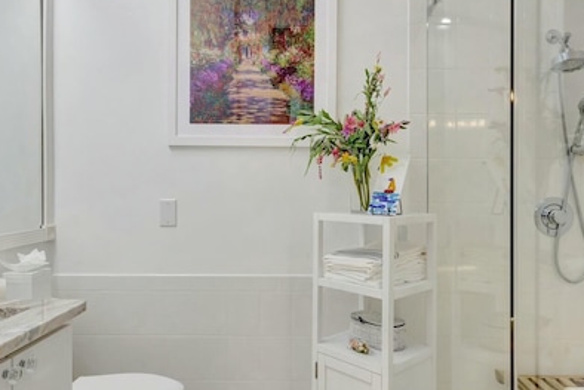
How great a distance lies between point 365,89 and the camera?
74.6 inches

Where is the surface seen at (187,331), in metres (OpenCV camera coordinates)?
(-0.44, 0.58, 2.02)

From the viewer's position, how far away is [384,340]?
5.01 ft

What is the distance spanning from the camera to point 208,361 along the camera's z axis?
79.9 inches

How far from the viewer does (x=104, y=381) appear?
5.57ft

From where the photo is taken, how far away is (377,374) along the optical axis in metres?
1.54

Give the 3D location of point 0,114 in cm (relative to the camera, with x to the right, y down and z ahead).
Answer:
(-107, -30, 174)

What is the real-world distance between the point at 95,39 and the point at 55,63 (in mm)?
204

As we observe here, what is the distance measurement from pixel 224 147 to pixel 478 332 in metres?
1.20

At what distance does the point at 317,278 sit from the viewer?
1756 millimetres

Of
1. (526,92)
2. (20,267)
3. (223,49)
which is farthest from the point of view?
(223,49)

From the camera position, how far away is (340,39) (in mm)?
1937

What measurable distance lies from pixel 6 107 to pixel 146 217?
66 centimetres

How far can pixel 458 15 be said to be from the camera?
63.4 inches

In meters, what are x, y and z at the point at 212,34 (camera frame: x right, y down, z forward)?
(-0.33, -0.68, 1.96)

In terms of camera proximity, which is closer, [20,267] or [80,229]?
[20,267]

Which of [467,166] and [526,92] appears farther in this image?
[467,166]

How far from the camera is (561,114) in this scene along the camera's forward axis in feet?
3.60

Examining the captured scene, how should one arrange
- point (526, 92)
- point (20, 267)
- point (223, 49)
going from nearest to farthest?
point (526, 92), point (20, 267), point (223, 49)

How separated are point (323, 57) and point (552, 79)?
1.01 m

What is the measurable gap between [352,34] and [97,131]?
3.85 ft

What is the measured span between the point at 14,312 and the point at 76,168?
0.86 m
